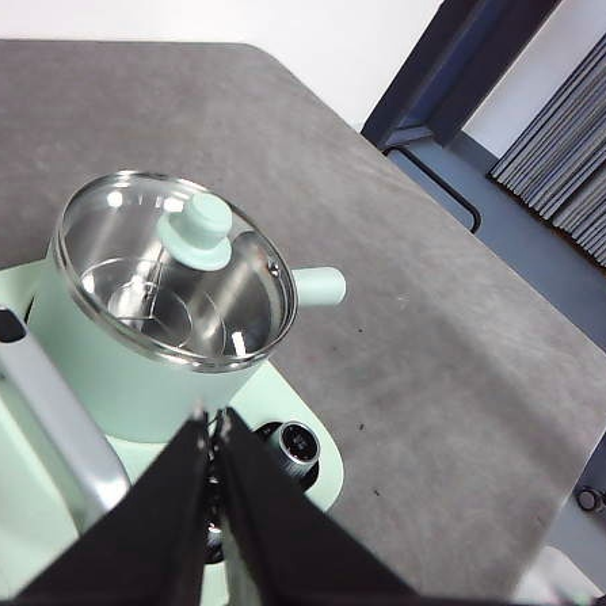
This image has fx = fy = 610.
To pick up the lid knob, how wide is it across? roughly 42mm
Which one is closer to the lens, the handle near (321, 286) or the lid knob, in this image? the lid knob
